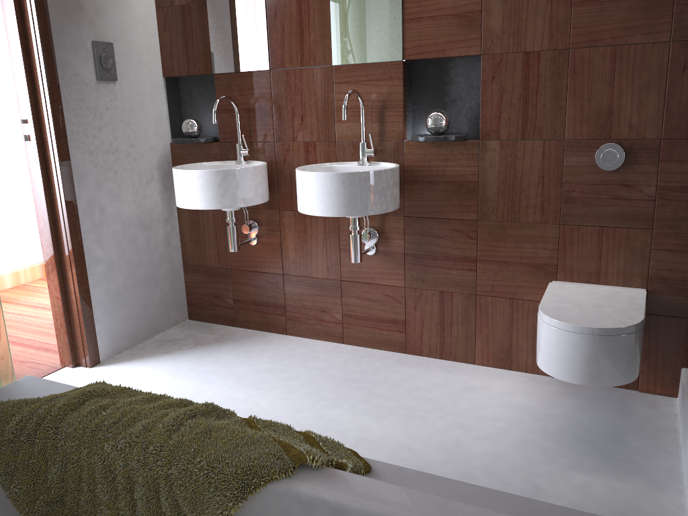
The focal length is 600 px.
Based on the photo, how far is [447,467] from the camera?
186cm

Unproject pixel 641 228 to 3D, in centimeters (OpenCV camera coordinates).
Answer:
(107, -11, 215)

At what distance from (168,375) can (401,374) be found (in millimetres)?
1004

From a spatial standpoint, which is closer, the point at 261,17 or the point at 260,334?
the point at 261,17

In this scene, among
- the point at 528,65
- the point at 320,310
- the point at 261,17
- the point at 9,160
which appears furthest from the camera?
the point at 9,160

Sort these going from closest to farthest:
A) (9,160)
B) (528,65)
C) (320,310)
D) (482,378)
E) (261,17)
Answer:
(528,65)
(482,378)
(261,17)
(320,310)
(9,160)

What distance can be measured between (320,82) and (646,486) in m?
1.92

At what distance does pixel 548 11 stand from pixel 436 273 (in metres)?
1.09

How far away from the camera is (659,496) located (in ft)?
5.53

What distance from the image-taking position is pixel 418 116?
2539mm

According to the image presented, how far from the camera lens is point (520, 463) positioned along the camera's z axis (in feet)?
6.11

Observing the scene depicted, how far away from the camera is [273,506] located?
3.33 feet

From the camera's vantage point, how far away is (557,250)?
2.30 metres

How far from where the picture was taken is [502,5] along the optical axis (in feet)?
7.16

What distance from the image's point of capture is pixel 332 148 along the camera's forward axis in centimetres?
262

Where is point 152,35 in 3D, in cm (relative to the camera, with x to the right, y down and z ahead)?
(-92, -107, 286)

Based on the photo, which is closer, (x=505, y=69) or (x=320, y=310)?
(x=505, y=69)

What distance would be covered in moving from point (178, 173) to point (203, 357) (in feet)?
2.80

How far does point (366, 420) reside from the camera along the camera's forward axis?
2154 millimetres

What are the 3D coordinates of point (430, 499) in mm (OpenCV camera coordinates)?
(139, 388, 957)

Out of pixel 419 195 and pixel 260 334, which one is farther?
pixel 260 334

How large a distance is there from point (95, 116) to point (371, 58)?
1.22m

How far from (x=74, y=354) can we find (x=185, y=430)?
180 centimetres
